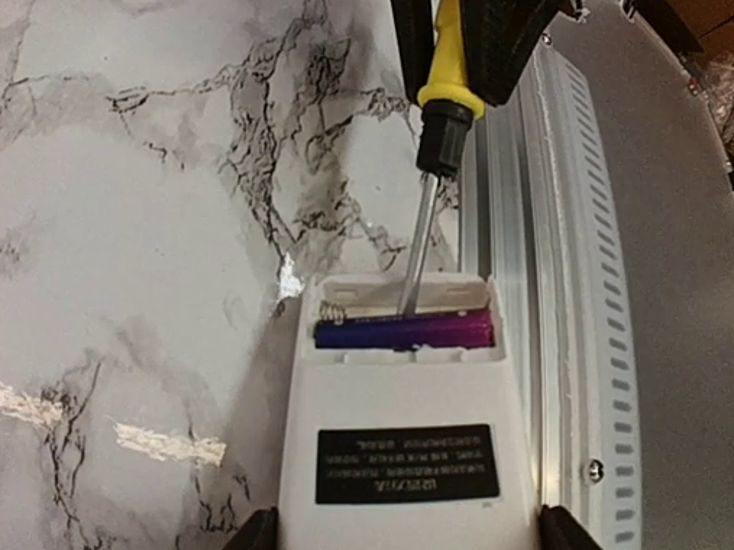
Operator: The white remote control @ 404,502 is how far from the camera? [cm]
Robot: 9 centimetres
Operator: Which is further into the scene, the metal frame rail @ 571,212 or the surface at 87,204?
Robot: The metal frame rail @ 571,212
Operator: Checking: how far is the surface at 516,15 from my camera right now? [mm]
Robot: 128 millimetres
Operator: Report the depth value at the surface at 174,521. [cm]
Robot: 10 centimetres
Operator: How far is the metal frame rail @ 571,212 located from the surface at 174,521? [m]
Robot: 0.23 metres
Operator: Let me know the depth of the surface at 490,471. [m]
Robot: 0.09 metres
